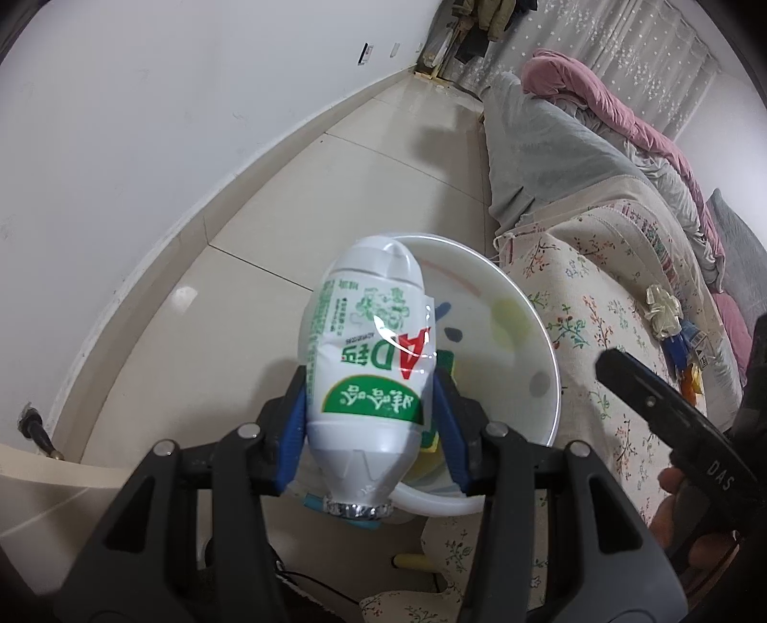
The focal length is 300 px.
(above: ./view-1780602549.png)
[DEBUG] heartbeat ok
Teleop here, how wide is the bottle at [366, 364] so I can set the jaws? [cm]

4.9 centimeters

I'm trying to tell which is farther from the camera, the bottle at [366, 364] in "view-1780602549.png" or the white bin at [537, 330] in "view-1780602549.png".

the white bin

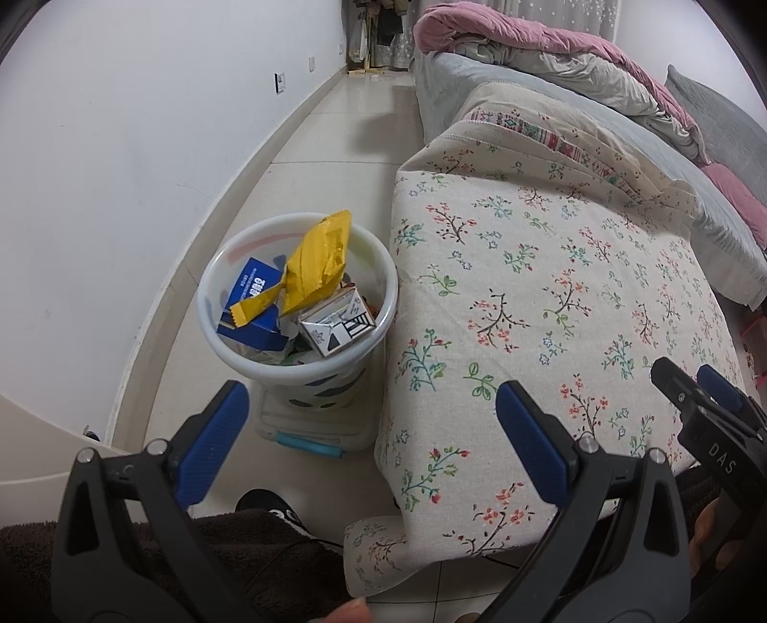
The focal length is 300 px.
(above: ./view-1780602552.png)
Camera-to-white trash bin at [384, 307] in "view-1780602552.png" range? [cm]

24.4 centimeters

